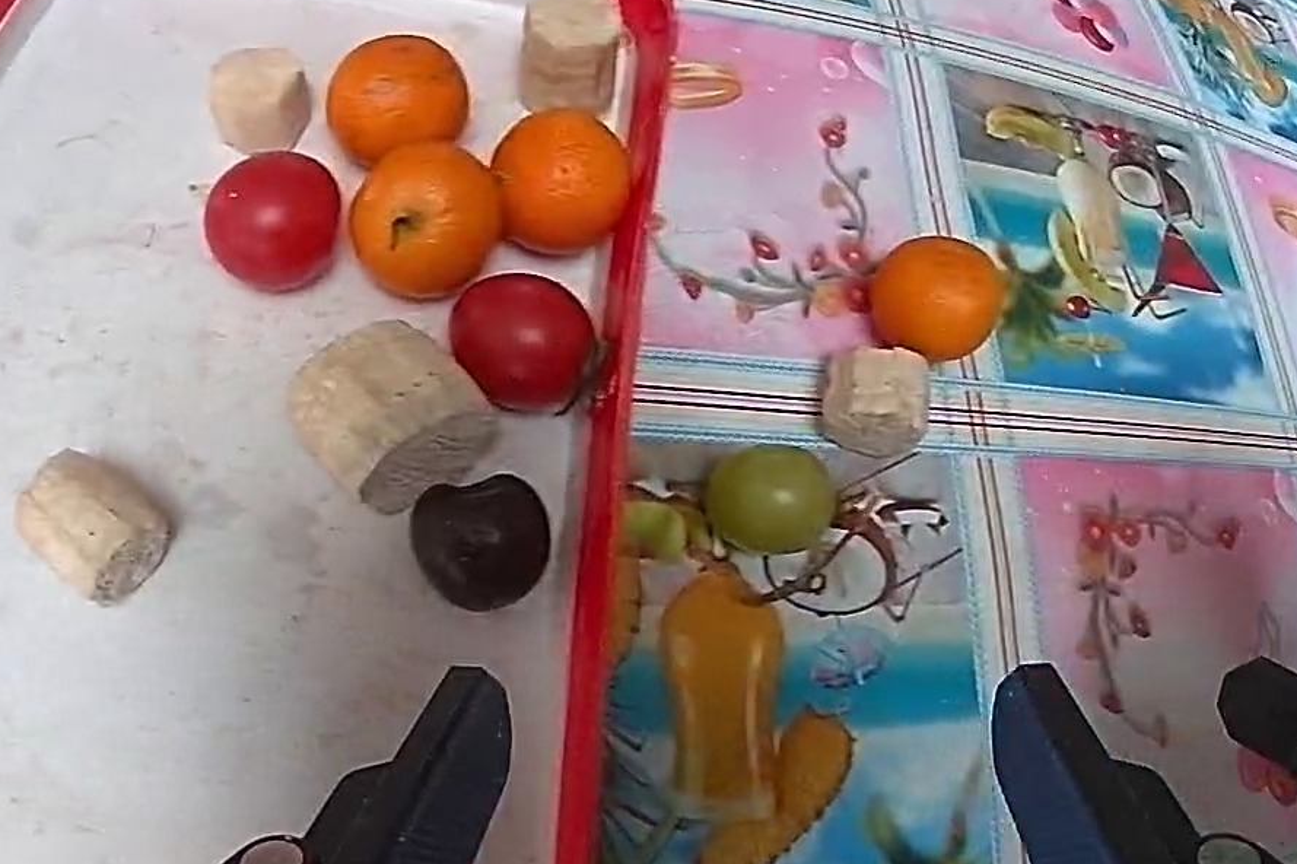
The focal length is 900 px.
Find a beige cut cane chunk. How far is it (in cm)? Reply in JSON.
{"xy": [879, 393], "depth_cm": 21.1}
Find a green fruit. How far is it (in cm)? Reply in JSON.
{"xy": [773, 498], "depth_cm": 19.6}
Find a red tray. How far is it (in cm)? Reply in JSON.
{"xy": [140, 768], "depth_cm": 14.4}
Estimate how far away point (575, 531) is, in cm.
19.5
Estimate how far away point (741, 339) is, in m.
0.233
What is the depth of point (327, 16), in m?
0.223
